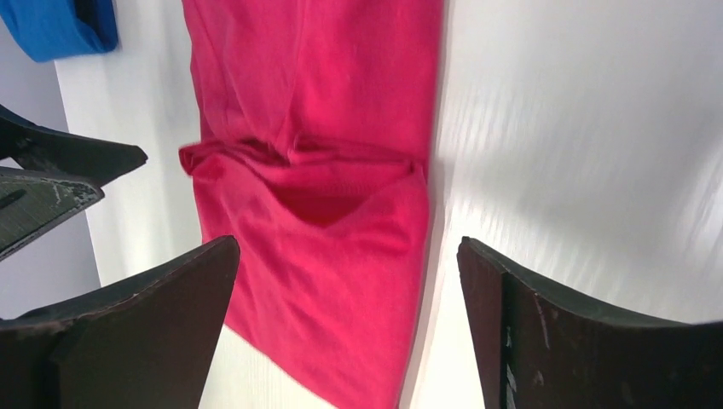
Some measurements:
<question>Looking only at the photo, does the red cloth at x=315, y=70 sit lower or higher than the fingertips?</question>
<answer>Higher.</answer>
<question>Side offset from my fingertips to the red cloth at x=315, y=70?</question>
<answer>Left 1.8 centimetres.</answer>
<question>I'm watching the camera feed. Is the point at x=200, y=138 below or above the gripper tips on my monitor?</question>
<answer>Above.</answer>
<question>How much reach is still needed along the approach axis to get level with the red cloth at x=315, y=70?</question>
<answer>9.9 centimetres.</answer>
